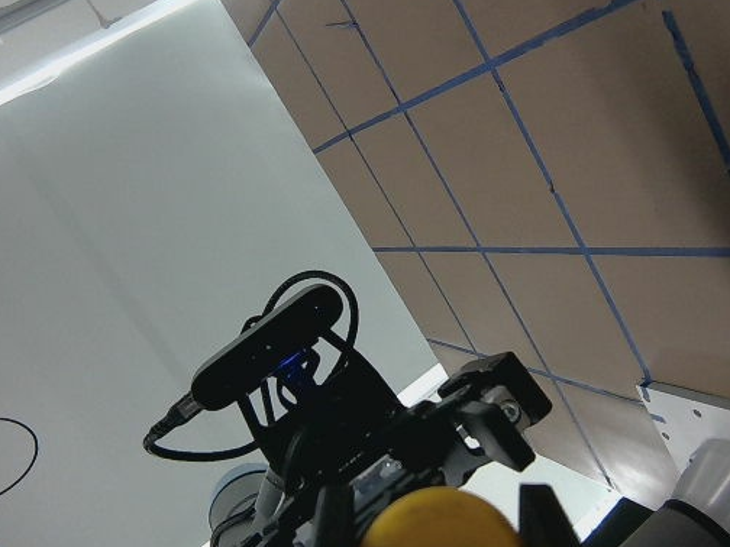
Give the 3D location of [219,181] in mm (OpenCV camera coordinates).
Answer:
(-466, -295, 2182)

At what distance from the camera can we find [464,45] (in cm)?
74.3

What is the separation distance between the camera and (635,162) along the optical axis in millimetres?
623

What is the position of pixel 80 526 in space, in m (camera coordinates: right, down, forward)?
(-0.893, 0.794, 2.129)

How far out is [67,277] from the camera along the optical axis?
2.053 meters

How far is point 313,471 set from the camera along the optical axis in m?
0.296

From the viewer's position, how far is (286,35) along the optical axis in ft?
3.796

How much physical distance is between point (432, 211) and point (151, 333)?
4.490 feet

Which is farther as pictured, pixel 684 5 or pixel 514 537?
pixel 684 5

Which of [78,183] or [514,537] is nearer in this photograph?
[514,537]

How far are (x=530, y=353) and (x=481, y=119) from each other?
42.8 cm

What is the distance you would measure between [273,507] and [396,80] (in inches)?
26.21

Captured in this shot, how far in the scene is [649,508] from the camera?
1.034 m

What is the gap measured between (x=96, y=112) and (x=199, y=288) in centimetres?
61.2

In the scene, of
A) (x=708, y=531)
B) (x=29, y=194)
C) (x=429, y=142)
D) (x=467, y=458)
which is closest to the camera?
(x=467, y=458)

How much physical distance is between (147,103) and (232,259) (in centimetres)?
54.5

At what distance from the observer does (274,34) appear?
1.198 metres

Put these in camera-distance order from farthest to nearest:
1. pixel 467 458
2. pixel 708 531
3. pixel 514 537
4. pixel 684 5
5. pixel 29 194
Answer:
pixel 29 194 → pixel 708 531 → pixel 684 5 → pixel 467 458 → pixel 514 537

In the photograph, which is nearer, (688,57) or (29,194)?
(688,57)

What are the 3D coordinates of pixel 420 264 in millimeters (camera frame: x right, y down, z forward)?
(103, -17, 1247)

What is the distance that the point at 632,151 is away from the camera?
61.8cm

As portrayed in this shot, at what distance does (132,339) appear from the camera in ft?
6.997

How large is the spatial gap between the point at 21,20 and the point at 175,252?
3.226 ft
